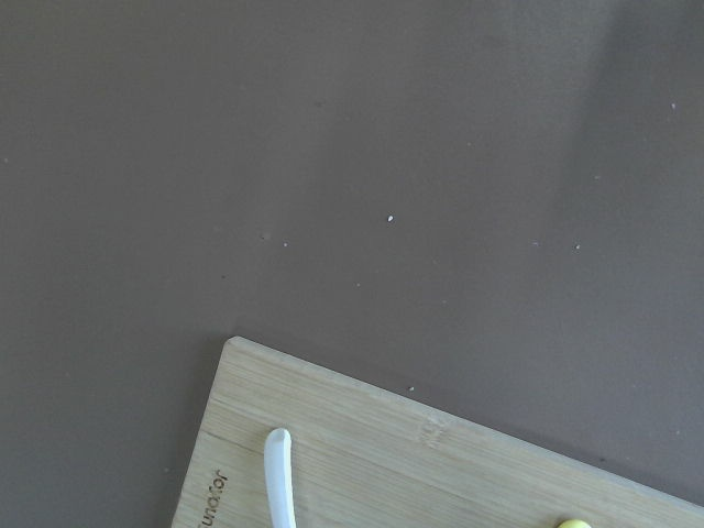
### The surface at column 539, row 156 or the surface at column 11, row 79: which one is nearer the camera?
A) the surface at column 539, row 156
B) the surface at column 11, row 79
A

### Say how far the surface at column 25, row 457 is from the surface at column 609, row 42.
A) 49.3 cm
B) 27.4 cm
A

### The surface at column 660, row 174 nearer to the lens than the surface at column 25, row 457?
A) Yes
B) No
A

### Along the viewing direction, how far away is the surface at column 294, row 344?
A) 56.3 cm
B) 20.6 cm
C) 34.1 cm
C

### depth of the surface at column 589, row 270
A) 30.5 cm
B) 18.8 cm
A

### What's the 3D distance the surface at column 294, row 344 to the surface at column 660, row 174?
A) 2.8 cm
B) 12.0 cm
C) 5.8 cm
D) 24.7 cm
D

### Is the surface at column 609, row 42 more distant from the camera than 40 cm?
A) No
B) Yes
A

